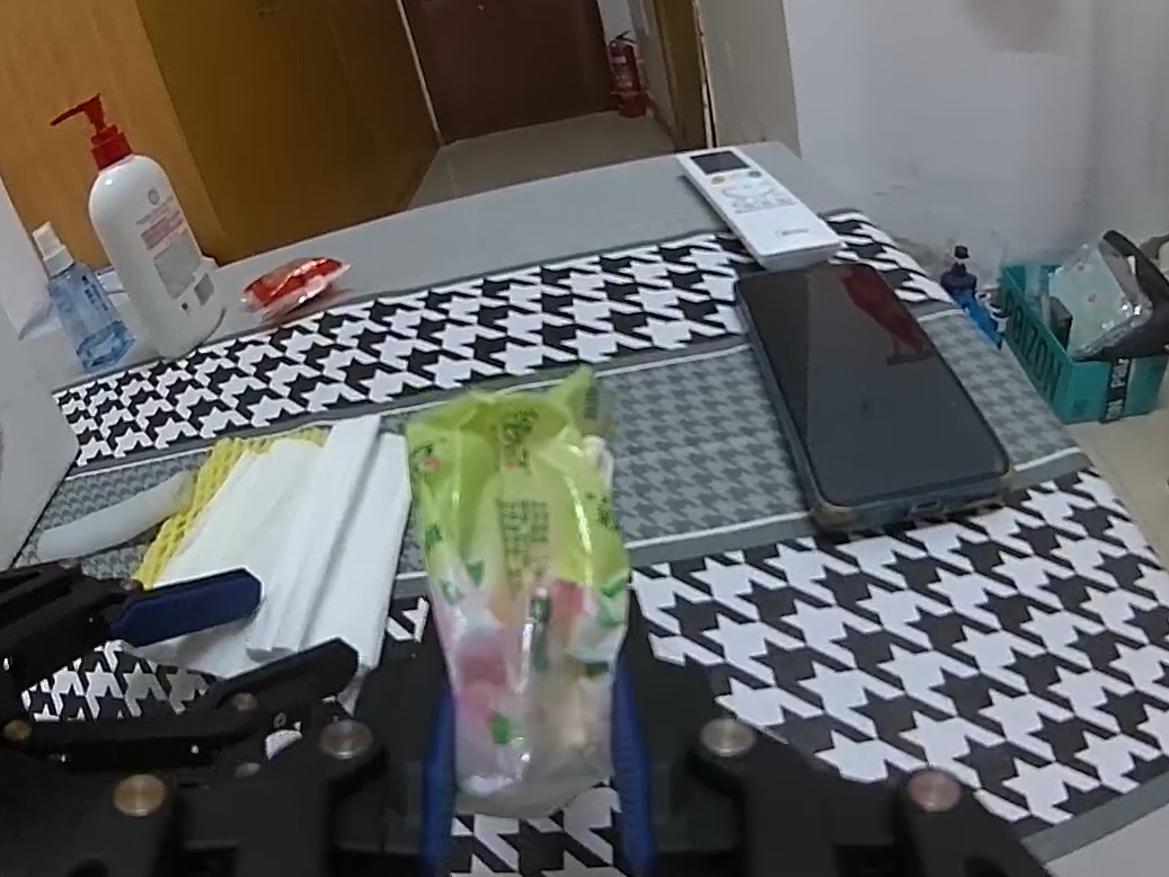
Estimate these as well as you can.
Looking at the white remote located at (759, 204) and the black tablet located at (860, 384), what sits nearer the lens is the black tablet.
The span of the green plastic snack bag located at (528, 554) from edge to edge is 0.033 meters.
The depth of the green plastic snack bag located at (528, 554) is 0.111 meters.
